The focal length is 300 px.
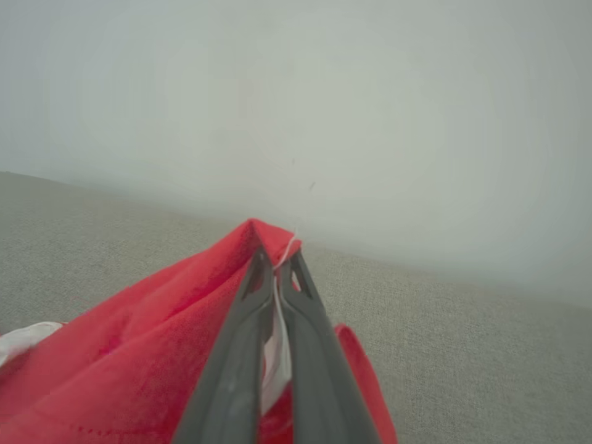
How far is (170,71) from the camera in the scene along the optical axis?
46.5cm

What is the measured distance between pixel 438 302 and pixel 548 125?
10.04 inches

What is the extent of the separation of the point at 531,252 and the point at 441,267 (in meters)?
0.118

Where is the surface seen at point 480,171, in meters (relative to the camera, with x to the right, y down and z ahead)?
(0.240, -0.066, 0.403)

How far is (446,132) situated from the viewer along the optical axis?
0.394m

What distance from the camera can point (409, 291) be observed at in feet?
0.975

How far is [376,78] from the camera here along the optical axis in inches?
15.39

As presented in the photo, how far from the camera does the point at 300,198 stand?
0.503 metres

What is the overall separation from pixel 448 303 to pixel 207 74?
43.1cm

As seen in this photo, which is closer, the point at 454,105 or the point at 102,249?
the point at 102,249

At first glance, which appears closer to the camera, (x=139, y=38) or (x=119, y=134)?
(x=139, y=38)

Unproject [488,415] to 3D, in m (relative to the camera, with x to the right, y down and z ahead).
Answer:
(0.129, 0.129, 0.191)

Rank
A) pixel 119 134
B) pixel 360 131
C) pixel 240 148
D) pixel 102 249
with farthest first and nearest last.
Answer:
pixel 119 134
pixel 240 148
pixel 360 131
pixel 102 249

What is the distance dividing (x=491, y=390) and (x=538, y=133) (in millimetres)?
310

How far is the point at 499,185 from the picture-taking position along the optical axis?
1.324 ft

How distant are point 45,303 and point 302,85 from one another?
38.1 centimetres

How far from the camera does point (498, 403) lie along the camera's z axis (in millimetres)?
199

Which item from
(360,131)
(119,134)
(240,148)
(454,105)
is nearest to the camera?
(454,105)

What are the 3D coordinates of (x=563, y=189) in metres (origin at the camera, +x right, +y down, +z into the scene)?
(0.334, -0.041, 0.382)

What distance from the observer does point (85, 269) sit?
0.957ft

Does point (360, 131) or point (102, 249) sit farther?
point (360, 131)

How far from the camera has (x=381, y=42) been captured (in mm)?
372

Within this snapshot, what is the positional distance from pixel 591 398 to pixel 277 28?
1.578 ft
